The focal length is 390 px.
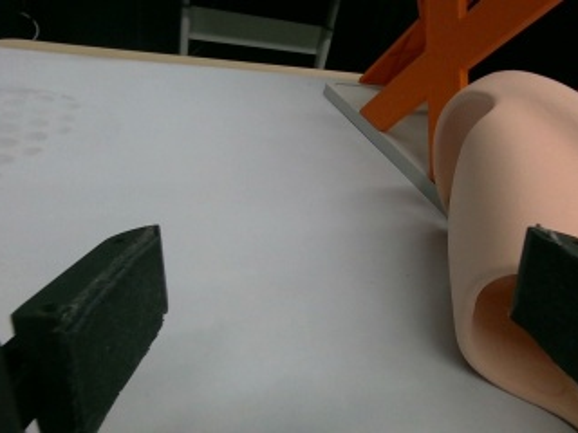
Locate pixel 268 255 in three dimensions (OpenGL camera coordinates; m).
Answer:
(-0.011, -0.020, -0.206)

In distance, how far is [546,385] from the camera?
16.1cm

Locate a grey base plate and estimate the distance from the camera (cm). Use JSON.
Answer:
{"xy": [392, 136], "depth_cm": 33.4}

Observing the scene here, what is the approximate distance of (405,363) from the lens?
0.169m

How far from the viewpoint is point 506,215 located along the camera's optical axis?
0.139 meters

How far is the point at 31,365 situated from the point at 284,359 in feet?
0.363

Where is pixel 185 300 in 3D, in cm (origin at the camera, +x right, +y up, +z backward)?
(-4.5, -3.7, -17.3)

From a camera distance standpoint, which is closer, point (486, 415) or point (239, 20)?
point (486, 415)

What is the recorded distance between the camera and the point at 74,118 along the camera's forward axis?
0.895 feet

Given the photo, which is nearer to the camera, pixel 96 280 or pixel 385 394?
pixel 96 280

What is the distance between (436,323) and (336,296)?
51 mm

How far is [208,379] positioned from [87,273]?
0.090 metres

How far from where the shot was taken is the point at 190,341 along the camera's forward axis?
0.157m

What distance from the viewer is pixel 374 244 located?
0.230 metres

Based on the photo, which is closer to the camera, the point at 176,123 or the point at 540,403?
the point at 540,403

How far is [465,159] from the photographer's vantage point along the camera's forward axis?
173 millimetres

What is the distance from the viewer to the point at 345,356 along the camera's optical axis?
0.546ft

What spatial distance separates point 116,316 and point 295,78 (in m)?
0.401
